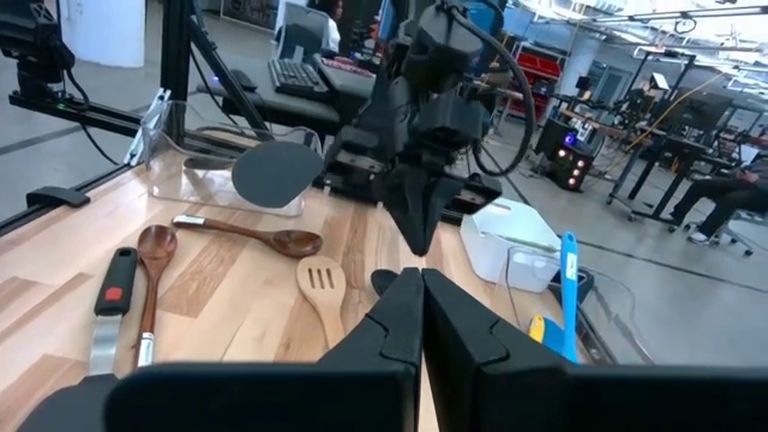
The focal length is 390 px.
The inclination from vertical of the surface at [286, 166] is 46 deg.
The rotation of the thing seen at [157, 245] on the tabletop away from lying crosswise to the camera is 61 deg.
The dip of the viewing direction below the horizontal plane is 24 deg.
